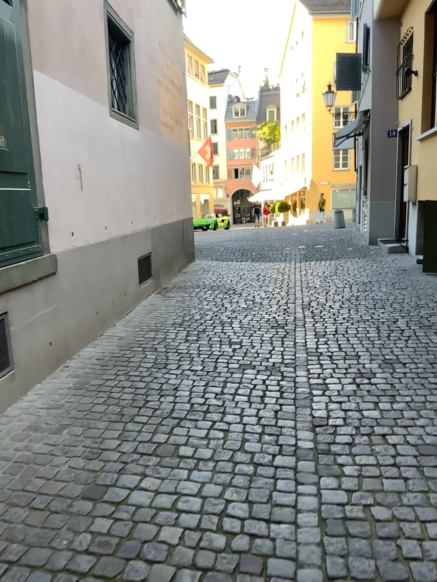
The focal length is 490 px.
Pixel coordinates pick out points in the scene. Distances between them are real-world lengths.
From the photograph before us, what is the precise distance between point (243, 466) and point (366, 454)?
24.1 inches

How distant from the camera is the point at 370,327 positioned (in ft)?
15.1

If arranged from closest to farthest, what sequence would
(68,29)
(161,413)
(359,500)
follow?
(359,500)
(161,413)
(68,29)

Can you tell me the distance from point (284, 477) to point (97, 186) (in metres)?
3.40

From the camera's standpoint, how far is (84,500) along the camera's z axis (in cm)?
208

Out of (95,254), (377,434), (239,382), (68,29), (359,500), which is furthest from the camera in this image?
(95,254)

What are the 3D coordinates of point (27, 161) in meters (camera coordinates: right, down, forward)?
(-1.22, -0.79, 3.12)

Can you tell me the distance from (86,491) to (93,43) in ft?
13.6

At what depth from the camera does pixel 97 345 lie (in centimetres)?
422

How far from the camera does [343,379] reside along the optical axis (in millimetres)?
3377

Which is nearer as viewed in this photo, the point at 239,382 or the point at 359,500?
the point at 359,500

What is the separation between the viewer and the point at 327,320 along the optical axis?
4922 mm

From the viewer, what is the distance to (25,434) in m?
2.65

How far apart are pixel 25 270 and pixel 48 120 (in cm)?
120

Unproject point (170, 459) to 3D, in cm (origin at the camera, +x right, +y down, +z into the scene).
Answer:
(-23, 86, 240)

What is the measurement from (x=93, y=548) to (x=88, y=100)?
3857 millimetres

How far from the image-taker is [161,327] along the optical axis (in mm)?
4754

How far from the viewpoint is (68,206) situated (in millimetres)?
3969

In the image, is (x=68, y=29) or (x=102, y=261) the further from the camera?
(x=102, y=261)

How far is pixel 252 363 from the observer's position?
12.4ft

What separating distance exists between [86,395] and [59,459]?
78cm

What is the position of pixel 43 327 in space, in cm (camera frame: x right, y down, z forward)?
(-125, 31, 347)

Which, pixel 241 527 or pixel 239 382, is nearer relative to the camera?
pixel 241 527
